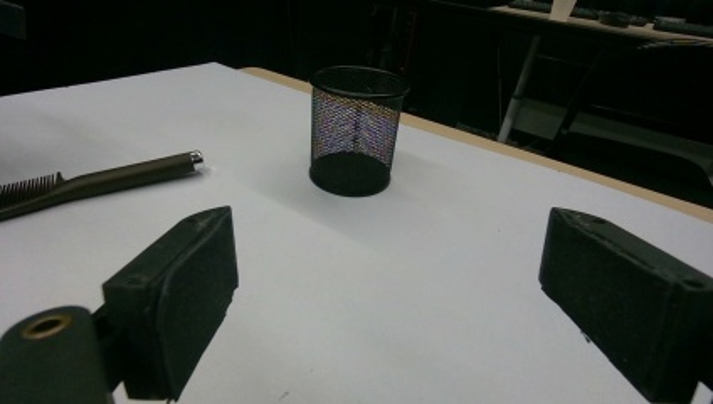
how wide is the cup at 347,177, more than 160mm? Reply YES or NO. NO
